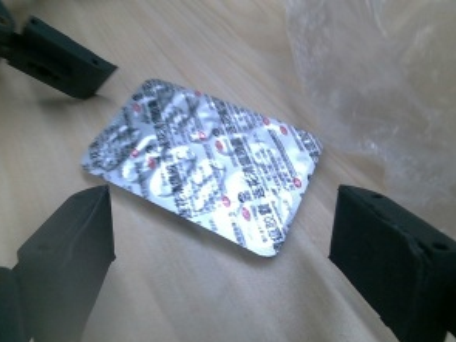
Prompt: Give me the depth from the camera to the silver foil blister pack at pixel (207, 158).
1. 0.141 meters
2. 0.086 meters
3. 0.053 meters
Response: 1

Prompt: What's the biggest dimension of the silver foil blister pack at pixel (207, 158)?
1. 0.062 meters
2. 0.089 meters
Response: 2

